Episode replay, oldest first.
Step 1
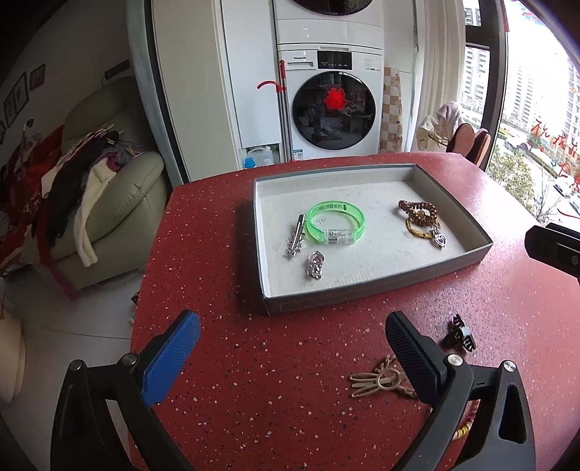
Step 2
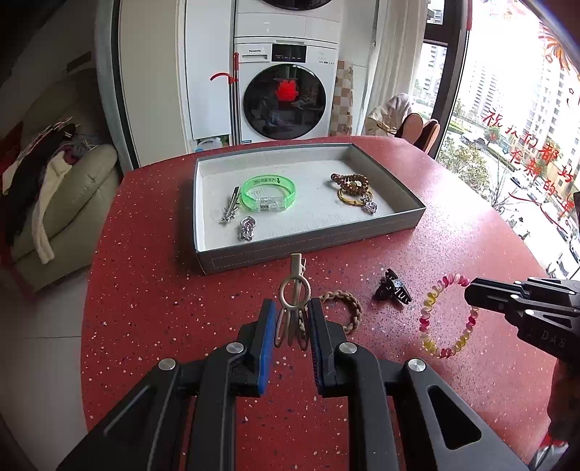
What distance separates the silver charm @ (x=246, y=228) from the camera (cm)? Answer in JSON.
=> {"answer_cm": 25.3}
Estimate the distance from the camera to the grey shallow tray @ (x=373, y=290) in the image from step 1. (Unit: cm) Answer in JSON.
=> {"answer_cm": 20.4}
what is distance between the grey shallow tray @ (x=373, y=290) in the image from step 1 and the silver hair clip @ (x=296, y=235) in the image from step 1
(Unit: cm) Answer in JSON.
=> {"answer_cm": 11.2}
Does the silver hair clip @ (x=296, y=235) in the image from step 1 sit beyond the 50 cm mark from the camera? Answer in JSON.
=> {"answer": false}
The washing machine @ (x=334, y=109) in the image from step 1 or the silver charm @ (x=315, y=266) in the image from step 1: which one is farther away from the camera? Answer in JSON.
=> {"answer": "washing machine"}
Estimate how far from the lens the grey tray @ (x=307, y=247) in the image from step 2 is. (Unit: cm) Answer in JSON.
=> {"answer_cm": 23.7}
